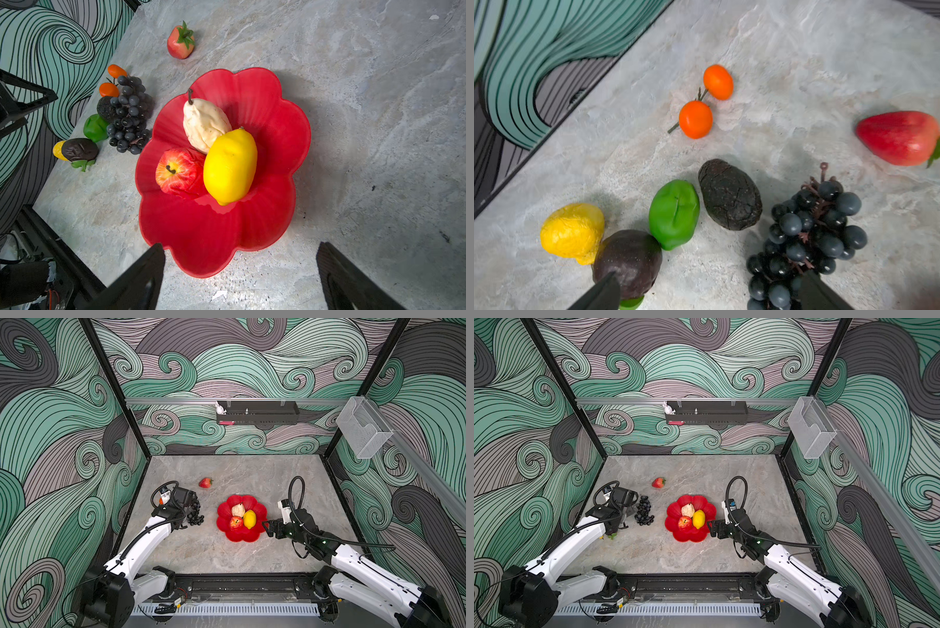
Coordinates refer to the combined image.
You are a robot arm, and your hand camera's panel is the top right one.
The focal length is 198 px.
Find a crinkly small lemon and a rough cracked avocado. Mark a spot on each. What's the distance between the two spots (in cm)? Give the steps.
Crinkly small lemon: pixel (572, 230), depth ≈ 18.3 cm
Rough cracked avocado: pixel (730, 194), depth ≈ 18.6 cm
Difference across the image ≈ 14.9 cm
Depth difference = 18.6 - 18.3 = 0.3 cm
Distance = √(difference across the image² + depth difference²) = √(14.9² + 0.3²) = 14.9 cm
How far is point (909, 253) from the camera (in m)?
0.222
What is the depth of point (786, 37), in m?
0.312
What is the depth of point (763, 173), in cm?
25.0
